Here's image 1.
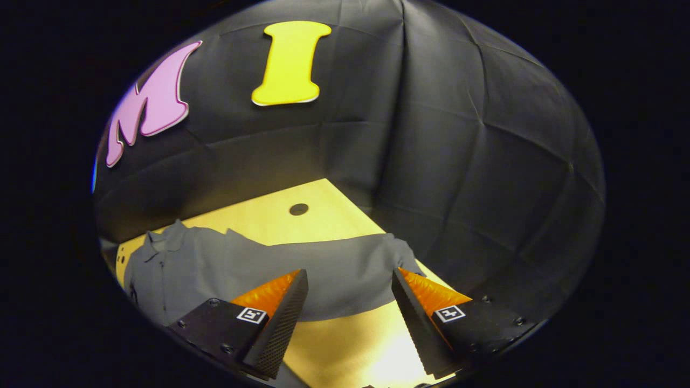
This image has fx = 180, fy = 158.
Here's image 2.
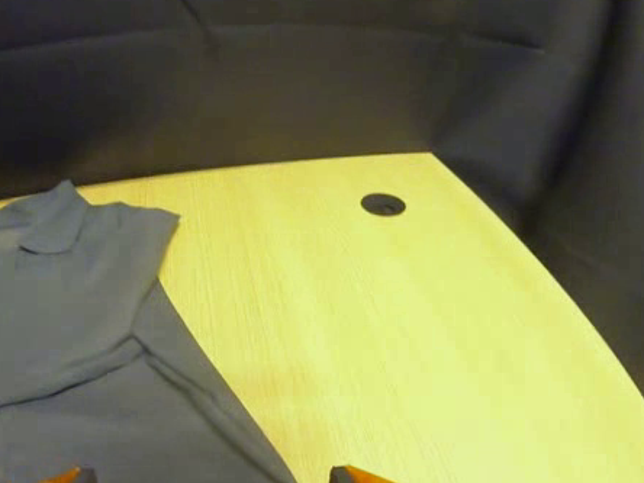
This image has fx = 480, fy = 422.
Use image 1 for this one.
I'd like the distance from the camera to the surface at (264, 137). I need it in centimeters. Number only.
36.8

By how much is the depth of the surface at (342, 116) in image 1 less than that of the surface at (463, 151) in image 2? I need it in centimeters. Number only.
23.7

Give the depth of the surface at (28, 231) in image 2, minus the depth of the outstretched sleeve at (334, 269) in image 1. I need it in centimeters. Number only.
18.3

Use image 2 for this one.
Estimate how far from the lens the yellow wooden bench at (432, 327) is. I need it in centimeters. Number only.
40.0

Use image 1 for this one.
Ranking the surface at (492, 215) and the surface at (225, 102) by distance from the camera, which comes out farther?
surface at (492, 215)

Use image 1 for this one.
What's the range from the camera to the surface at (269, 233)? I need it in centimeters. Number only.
37.4

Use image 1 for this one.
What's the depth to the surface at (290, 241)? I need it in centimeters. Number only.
35.4

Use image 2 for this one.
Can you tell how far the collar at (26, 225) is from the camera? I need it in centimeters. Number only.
47.9

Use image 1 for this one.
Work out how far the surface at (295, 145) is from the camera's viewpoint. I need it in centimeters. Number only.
42.7

